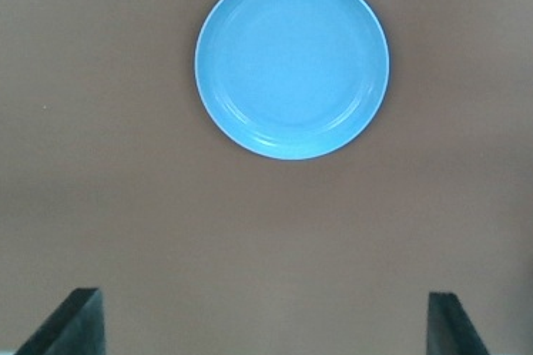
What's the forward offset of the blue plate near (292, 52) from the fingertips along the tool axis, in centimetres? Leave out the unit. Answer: 43.0
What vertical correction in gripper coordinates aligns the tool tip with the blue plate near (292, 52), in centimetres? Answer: up 6.6
